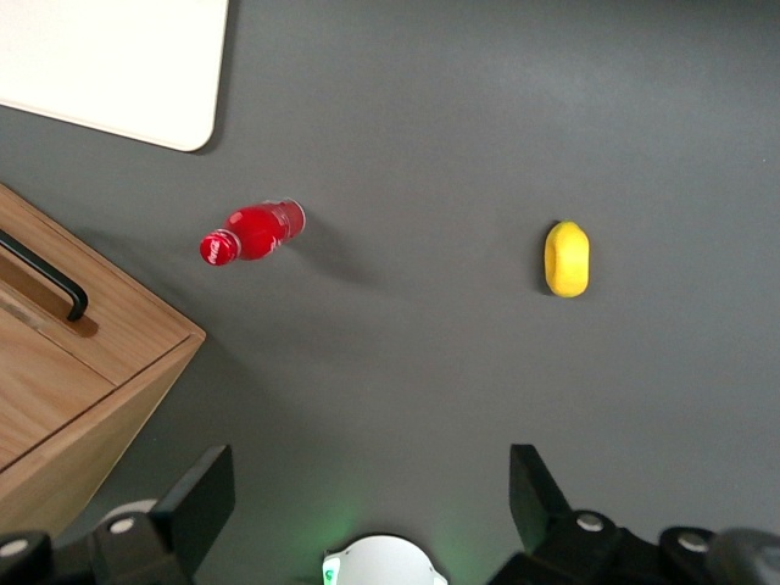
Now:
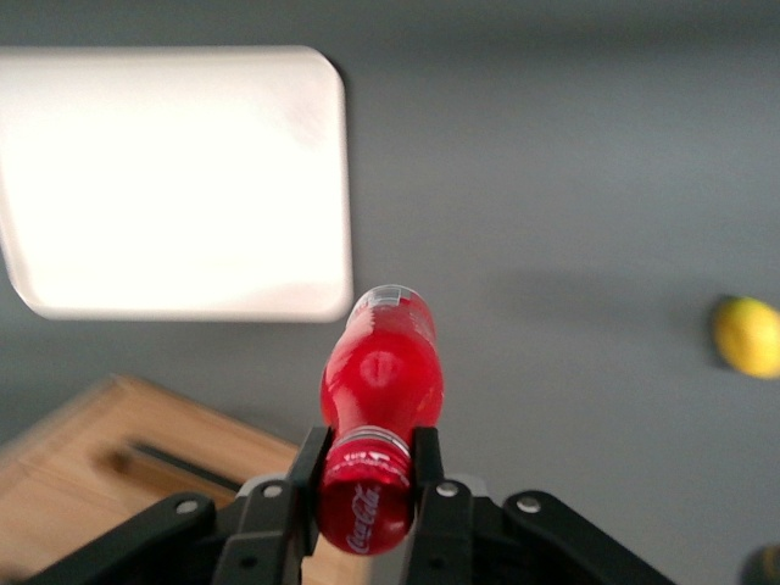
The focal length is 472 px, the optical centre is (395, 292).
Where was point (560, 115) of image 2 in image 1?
[430, 0]
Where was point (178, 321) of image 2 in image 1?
[45, 115]
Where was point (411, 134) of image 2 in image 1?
out of view
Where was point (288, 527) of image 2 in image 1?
on the gripper
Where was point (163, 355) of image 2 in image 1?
[25, 148]
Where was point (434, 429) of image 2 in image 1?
on the gripper
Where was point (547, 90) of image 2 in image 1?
out of view
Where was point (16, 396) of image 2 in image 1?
out of view
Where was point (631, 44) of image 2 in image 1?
out of view
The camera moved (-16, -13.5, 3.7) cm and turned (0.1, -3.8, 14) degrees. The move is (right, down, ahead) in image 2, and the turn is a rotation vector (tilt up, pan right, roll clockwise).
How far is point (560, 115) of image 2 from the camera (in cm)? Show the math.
Match in image 1: (430, 0)
Lens distortion: small
Corrected for the turn = (430, 0) rotated by (-0.1, 3.8, -14) degrees = (389, -3)
Disparity in x = 389 - 560 = -171 px
Pixels from centre = 389 - 395 = -6 px
Depth = (focal length * move right - pixels from centre * move ahead) / disparity = (472 * (-16) - (-6) * 3.7) / (-171) = (-7552 - (-22.2)) / (-171) = -7529.8 / (-171) = 44.0 cm
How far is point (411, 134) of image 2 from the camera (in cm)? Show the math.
Match in image 1: out of view, so can't triangulate
Depth by eye ≈ 44.8 cm
